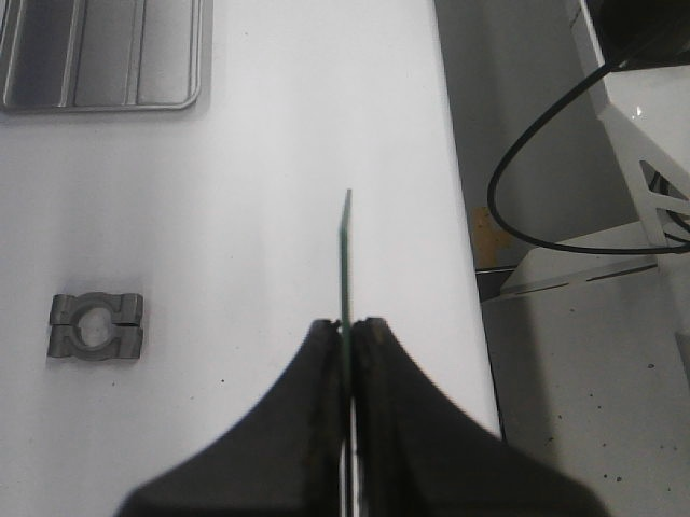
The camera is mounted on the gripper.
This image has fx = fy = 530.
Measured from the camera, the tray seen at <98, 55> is 388 millimetres away.
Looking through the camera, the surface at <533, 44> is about 1293 millimetres away.
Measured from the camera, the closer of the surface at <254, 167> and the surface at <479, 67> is the surface at <254, 167>.
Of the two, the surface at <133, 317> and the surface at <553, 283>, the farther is the surface at <553, 283>.
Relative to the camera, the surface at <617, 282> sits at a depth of 620 millimetres.
